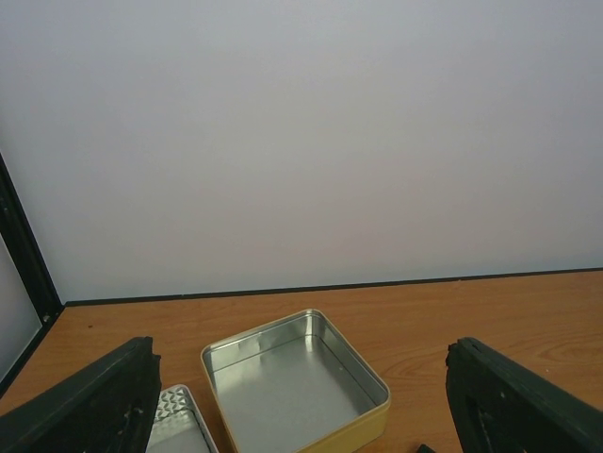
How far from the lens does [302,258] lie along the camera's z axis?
687mm

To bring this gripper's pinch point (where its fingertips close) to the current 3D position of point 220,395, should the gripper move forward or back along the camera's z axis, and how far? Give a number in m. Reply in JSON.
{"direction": "forward", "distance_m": 0.386}

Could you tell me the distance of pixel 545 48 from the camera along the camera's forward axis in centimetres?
54.8

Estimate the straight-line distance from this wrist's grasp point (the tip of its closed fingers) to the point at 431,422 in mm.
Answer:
438

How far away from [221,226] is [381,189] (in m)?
0.282

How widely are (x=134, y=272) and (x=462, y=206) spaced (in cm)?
60.7

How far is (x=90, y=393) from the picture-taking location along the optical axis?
69 mm

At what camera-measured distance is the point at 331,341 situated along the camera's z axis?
534mm

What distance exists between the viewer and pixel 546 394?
0.210 feet

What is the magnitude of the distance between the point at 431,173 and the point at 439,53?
0.188 m

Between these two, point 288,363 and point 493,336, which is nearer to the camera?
point 288,363

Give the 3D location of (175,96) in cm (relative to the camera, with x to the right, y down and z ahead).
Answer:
(-17.7, -18.9, 53.0)

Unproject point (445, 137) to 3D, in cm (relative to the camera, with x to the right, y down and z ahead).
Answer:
(24.0, -14.7, 60.0)

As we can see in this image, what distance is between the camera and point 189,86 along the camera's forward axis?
525mm

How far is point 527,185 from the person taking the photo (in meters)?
0.661

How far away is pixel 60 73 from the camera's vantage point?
50.2 cm

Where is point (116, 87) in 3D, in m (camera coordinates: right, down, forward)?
(-0.257, -0.198, 0.516)

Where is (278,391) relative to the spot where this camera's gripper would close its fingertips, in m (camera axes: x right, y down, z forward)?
(-0.028, 0.181, 0.391)

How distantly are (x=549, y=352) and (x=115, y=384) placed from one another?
2.110ft

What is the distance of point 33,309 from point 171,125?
1.367ft

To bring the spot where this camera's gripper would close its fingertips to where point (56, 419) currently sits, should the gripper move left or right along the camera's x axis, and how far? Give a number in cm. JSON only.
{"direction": "left", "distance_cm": 4.1}

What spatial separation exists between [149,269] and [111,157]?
212 mm

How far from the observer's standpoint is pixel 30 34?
477 millimetres

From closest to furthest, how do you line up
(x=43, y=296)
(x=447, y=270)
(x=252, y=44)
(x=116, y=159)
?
(x=252, y=44)
(x=116, y=159)
(x=43, y=296)
(x=447, y=270)

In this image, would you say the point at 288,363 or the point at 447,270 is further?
the point at 447,270

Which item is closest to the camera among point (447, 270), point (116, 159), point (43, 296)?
point (116, 159)

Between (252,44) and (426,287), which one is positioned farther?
(426,287)
